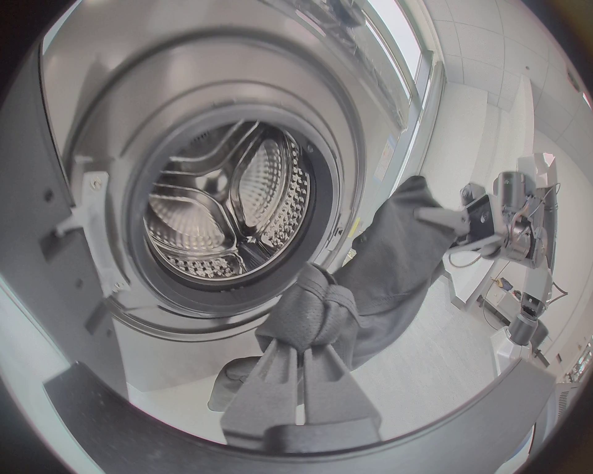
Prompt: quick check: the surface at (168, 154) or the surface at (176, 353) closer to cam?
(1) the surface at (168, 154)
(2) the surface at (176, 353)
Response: (1)

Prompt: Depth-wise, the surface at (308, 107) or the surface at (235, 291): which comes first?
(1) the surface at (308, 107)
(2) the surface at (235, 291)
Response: (1)

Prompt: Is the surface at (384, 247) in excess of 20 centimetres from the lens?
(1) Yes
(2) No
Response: (2)

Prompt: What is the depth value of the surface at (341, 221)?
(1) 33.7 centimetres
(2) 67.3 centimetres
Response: (1)

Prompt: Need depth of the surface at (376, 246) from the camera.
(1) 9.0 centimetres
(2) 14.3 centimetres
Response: (2)

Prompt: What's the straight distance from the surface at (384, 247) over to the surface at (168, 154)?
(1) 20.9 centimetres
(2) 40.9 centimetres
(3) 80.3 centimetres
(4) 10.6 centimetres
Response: (1)

